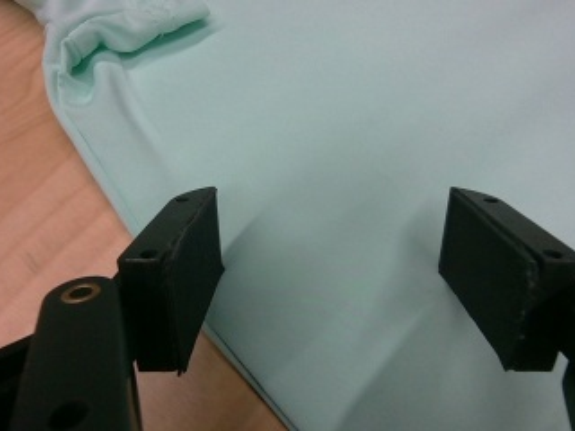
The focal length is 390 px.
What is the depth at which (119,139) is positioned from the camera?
0.396ft

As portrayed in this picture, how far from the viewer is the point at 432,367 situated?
9.1 centimetres

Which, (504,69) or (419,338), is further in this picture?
(504,69)

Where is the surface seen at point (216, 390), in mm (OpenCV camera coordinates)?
(-17, 42, 93)

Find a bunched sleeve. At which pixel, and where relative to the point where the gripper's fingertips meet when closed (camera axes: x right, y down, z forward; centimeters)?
[123,31], offset (-6.9, -6.4, 2.0)

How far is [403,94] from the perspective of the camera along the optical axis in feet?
0.417

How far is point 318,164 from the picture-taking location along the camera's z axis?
0.112 metres

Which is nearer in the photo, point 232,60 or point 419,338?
point 419,338

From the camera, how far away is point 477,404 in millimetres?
85

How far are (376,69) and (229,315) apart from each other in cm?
9.5

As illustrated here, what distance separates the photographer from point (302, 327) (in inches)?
3.92

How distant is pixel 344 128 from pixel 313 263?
0.148 feet

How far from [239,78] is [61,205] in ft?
0.231

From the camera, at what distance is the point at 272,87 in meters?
0.131

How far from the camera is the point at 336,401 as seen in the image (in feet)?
0.299

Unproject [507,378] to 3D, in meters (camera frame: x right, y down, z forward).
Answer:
(0.050, 0.037, 0.085)

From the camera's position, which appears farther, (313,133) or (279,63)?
(279,63)

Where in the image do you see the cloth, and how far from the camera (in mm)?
[353,180], 109 mm

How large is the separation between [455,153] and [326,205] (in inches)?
1.70
